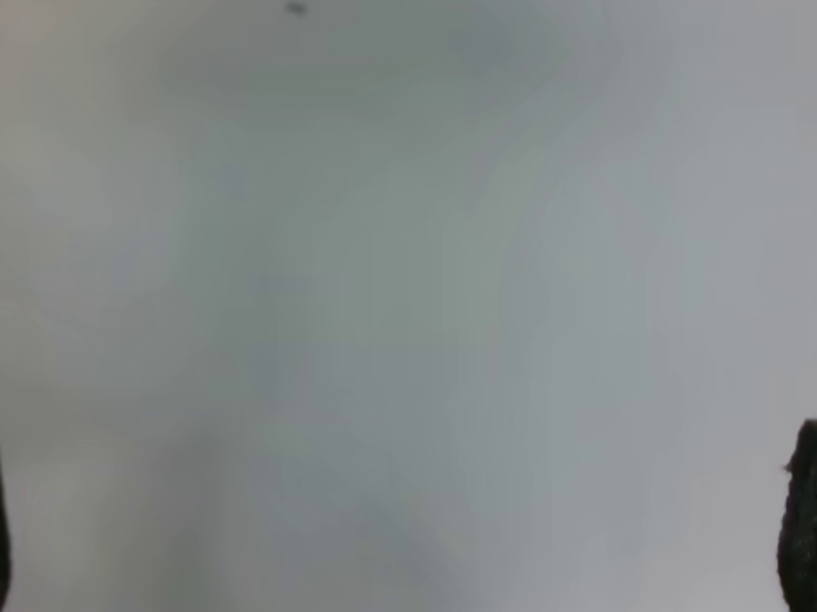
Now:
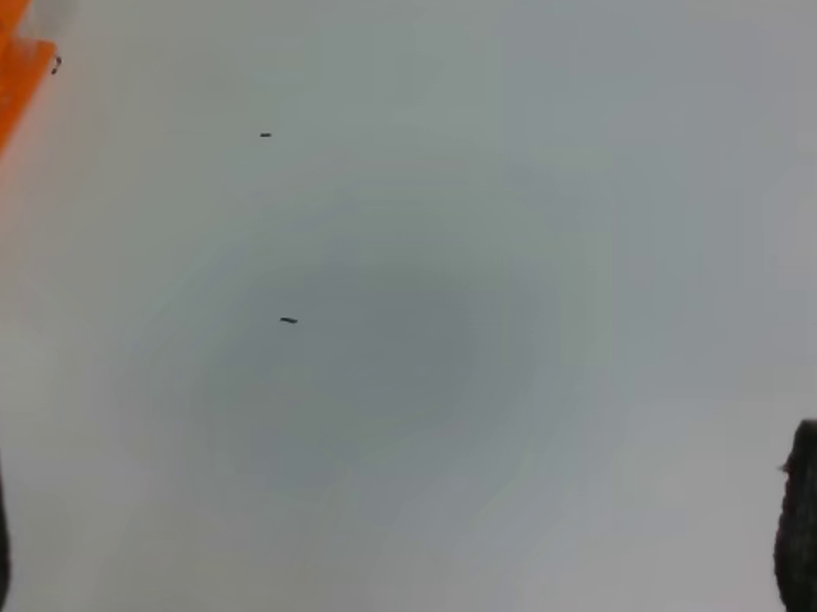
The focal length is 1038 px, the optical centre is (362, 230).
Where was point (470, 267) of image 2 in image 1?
out of view
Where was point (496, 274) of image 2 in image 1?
out of view
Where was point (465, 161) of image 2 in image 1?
out of view
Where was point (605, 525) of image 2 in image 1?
[649, 250]
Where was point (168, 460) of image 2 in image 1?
[154, 188]
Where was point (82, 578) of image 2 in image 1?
[69, 323]
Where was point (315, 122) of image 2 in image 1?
out of view
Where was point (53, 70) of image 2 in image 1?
out of view
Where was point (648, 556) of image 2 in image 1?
[695, 283]
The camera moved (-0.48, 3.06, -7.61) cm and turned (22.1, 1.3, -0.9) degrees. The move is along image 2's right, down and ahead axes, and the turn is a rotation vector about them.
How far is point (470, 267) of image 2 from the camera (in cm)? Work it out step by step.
Match in image 1: out of view, so can't triangulate
Estimated depth ≈ 50.8 cm
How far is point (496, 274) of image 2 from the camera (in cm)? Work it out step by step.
Match in image 1: out of view, so can't triangulate
Estimated depth ≈ 50.7 cm
